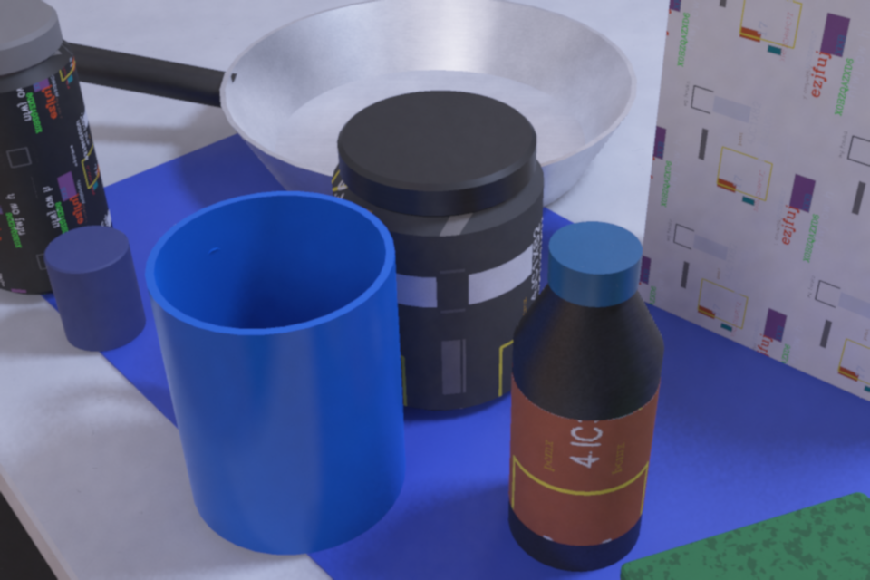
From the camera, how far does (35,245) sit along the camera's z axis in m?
0.54

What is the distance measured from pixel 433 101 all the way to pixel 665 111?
102mm

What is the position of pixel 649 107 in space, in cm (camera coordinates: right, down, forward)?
(13.6, -11.6, 71.5)

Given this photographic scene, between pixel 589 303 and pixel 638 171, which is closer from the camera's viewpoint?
pixel 589 303

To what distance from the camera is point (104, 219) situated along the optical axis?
56.9 cm

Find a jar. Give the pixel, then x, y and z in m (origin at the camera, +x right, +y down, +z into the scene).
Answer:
(450,233), at (0.006, -0.022, 0.429)

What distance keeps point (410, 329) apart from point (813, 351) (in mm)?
181

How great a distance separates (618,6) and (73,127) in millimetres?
460

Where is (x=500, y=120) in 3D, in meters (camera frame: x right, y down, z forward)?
(0.027, -0.069, 0.459)

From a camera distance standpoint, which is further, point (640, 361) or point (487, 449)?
point (487, 449)

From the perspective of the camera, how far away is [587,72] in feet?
2.28

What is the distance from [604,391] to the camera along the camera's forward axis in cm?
36.6

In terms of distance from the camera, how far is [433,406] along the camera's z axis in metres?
0.48

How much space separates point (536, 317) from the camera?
37.5 centimetres

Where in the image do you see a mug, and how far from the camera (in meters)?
(287, 393), 0.380 meters

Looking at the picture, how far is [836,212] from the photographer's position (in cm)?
45.6

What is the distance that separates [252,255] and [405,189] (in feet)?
0.23

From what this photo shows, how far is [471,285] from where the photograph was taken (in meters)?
0.45
